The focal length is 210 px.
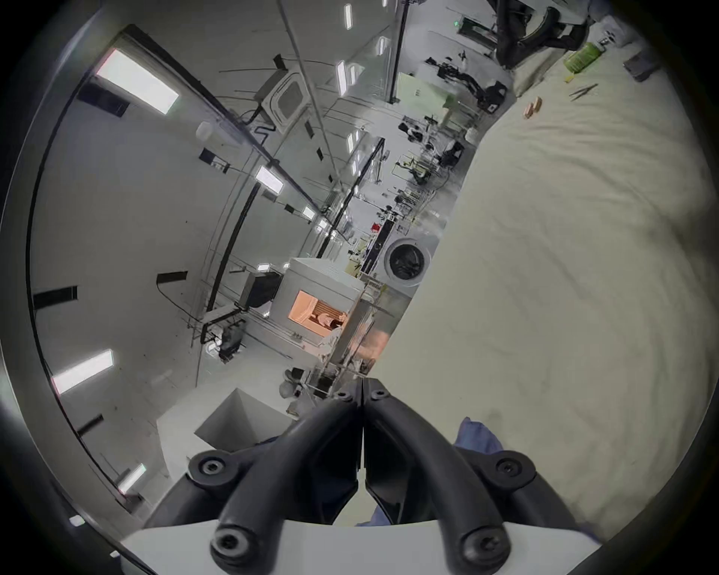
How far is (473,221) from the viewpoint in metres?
0.650

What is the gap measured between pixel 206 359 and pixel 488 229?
29.179 feet

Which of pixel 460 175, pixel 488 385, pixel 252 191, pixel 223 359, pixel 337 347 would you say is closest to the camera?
pixel 488 385

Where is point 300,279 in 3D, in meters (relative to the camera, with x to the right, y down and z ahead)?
(-2.012, -0.300, 7.049)

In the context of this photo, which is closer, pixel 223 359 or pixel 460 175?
pixel 460 175

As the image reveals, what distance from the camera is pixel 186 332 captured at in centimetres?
558.4

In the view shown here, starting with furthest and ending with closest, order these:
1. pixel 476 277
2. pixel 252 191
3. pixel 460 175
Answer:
pixel 252 191 > pixel 460 175 > pixel 476 277

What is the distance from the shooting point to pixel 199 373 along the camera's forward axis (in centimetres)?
650.4

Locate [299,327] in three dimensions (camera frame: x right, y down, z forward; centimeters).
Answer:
(-215.5, 139.8, 723.2)

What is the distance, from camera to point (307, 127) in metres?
6.586

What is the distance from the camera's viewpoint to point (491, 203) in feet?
1.818

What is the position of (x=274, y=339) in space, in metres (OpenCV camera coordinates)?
(-2.827, 1.701, 6.522)

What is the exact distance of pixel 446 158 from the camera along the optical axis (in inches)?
151.60

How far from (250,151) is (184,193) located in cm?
234.2

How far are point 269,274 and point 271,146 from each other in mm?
4232

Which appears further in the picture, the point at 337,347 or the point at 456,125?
the point at 456,125

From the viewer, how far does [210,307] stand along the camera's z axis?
4.370 meters

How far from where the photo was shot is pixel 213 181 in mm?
4238

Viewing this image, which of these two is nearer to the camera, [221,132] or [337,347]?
[337,347]

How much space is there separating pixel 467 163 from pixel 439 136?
1788mm

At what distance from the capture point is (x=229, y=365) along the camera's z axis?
17.102 ft

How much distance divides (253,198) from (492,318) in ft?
16.571

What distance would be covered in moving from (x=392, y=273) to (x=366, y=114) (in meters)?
6.608
